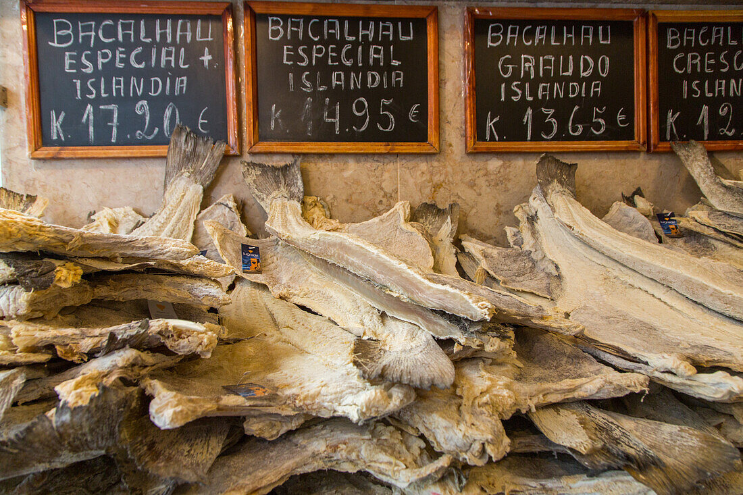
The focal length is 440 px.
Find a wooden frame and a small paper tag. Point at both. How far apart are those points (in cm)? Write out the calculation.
Wooden frame: at (555, 15), depth: about 109.6 cm
Small paper tag: at (247, 389), depth: about 56.6 cm
Gap across the image: about 98.0 cm
Depth gap = 109.6 - 56.6 = 53.0 cm
Distance = sqrt(gap across the image^2 + depth gap^2) = sqrt(98.0^2 + 53.0^2) = 111.4 cm
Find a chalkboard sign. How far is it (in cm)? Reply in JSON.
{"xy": [554, 80], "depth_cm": 110.4}
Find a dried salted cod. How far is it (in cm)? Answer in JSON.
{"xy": [322, 455], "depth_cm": 55.6}
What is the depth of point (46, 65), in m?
1.01
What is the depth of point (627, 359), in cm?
65.3
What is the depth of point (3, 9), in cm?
100.4
